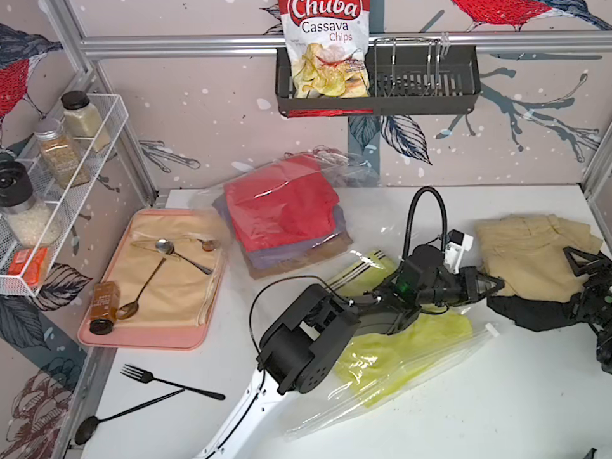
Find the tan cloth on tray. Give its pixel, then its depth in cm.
(170, 265), 107.8 cm
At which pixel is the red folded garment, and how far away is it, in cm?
(287, 201), 107.6 cm
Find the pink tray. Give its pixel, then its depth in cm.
(161, 290), 103.2 cm
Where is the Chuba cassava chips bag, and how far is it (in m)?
(326, 30), 0.838 m
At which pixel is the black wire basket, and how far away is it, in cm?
(409, 76), 109.4 cm
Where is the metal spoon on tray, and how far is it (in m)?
(169, 249), 1.096 m
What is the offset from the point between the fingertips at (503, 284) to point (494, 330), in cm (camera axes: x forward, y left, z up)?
-0.9, 2.1, -8.9
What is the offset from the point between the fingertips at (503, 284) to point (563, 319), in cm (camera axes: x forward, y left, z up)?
1.5, -12.8, -7.3
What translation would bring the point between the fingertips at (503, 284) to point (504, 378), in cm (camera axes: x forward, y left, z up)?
-1.6, 0.3, -18.1
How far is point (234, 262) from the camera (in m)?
1.06
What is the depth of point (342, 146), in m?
1.20
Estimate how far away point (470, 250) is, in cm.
92.5
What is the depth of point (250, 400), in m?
0.64
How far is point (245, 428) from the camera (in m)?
0.63
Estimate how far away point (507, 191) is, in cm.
123.7
